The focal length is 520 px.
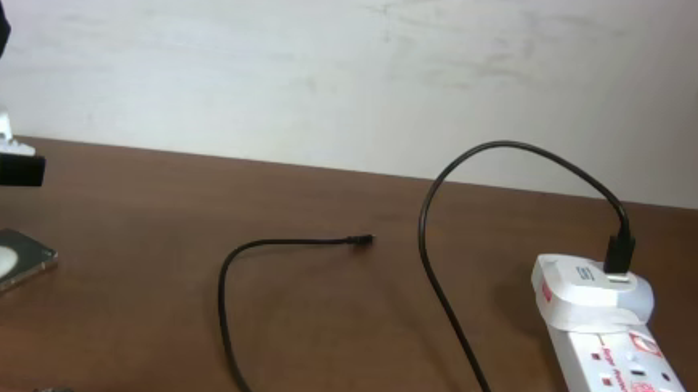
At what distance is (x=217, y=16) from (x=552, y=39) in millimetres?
357

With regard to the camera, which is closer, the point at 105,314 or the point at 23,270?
the point at 105,314

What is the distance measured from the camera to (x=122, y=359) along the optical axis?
328mm

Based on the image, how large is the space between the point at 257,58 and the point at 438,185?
248 millimetres

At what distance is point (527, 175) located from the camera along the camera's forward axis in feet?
2.051

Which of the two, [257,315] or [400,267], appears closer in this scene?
[257,315]

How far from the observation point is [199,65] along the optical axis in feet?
1.958

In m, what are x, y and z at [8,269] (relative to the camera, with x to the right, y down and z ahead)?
(-0.265, 0.057, 0.393)

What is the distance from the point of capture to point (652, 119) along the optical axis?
58.4 centimetres

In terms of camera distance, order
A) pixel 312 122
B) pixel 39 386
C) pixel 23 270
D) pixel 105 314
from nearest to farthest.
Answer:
pixel 39 386 < pixel 105 314 < pixel 23 270 < pixel 312 122

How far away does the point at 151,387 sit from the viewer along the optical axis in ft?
1.009

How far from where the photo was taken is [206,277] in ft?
1.365

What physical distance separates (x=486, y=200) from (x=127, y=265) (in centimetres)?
38.1

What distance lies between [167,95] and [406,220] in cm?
31.9

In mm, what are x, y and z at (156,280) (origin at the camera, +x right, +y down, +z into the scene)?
(-153, 67, 406)

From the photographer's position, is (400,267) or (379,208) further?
(379,208)

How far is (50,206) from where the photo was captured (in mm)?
500

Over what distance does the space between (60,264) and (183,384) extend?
0.180 meters

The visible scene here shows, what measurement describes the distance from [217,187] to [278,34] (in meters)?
0.179

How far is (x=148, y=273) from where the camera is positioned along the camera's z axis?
1.359 feet

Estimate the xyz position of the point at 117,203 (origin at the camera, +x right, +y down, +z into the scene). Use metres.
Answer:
(-0.232, 0.007, 0.517)

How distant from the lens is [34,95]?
627mm

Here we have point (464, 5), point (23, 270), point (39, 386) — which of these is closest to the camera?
point (39, 386)
